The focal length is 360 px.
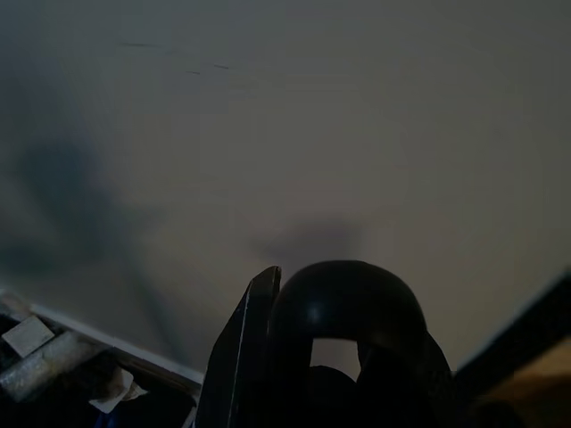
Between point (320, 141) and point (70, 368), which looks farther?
point (70, 368)

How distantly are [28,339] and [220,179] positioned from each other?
667 millimetres

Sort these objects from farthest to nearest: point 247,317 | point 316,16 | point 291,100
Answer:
1. point 291,100
2. point 316,16
3. point 247,317

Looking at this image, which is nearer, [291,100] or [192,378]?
[291,100]

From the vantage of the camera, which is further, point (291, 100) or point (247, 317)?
point (291, 100)

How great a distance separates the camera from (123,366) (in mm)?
723

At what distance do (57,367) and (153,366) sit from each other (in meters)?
0.180

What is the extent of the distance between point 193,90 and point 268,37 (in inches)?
2.99

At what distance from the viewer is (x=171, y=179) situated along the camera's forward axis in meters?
0.346

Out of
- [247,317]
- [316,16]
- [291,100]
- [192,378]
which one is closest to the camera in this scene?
[247,317]

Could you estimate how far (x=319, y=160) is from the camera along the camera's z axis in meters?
0.276

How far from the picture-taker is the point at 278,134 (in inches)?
10.75

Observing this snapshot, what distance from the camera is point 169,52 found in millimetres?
260

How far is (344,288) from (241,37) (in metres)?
0.216

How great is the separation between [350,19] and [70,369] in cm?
78.3

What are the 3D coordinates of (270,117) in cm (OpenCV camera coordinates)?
(-1.0, -6.7, 26.6)

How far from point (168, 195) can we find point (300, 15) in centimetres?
21.8

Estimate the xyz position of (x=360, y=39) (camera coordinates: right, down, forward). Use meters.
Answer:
(0.045, -0.099, 0.212)

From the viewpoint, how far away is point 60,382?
697 millimetres

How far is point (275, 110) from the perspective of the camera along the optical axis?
0.261 meters

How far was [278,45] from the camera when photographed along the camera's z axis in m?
0.231

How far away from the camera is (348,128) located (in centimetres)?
25.1

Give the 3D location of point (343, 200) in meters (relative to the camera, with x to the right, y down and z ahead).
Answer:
(0.048, -0.007, 0.292)
